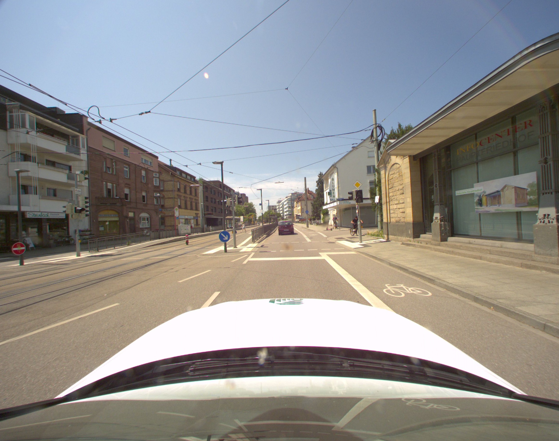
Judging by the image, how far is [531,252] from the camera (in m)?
5.17

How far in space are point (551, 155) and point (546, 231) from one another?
78.3 inches

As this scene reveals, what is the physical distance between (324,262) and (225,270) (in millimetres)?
3372

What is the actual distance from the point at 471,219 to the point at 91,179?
3510 centimetres

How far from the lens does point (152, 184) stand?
3713cm

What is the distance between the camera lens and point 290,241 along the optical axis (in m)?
15.6

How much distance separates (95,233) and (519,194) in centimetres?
3559

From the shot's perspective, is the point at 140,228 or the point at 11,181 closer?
the point at 11,181

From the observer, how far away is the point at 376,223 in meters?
15.1

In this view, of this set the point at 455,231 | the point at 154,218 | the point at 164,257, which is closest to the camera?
the point at 455,231

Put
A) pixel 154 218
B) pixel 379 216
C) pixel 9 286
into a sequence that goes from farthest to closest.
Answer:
pixel 154 218
pixel 379 216
pixel 9 286

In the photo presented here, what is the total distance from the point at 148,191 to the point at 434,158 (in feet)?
132

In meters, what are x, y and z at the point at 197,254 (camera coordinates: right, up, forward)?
(-4.53, -1.82, 10.97)

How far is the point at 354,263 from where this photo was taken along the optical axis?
7.20m

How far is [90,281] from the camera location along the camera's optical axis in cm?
618

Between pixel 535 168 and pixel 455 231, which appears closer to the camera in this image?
pixel 535 168

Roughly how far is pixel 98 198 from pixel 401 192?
3269cm

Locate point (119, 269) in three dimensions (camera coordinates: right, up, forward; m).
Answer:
(-6.41, -1.93, 8.19)

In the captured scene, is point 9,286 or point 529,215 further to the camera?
point 9,286

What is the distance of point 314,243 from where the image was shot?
1337cm

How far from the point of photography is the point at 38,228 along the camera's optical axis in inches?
776

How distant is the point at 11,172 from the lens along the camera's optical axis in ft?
57.8

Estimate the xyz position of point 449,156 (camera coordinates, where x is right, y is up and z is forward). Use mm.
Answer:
(6462, 2430, 8139)
